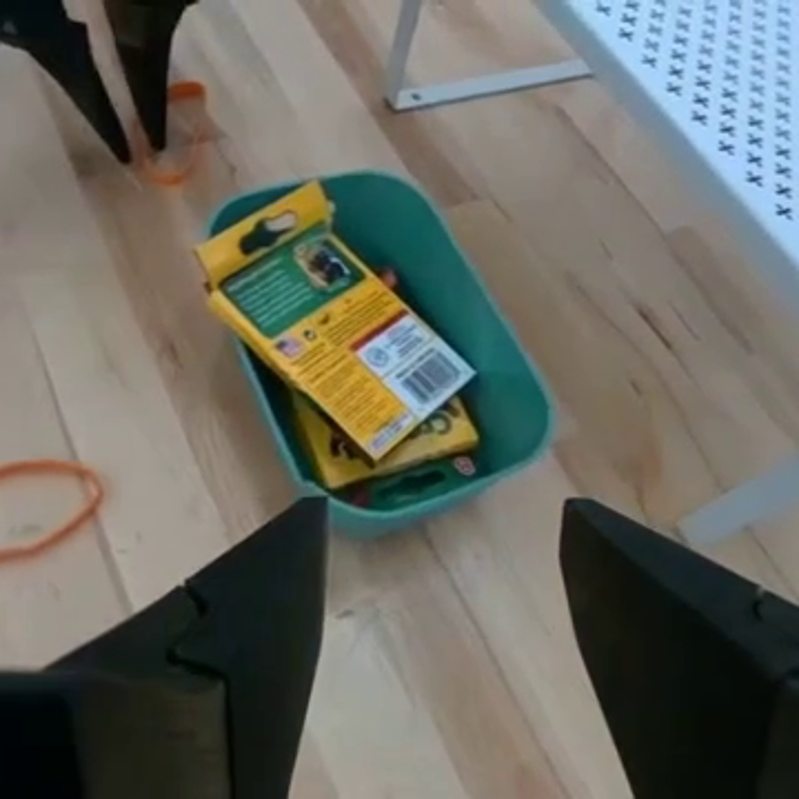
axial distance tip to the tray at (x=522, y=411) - 0.185 m
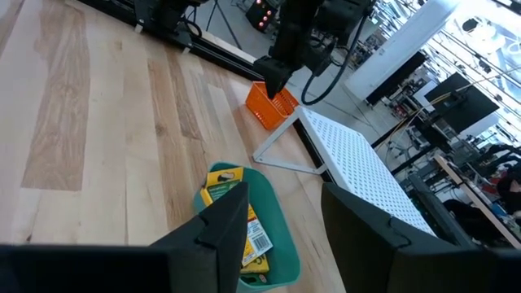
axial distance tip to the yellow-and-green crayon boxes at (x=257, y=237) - 0.173 m
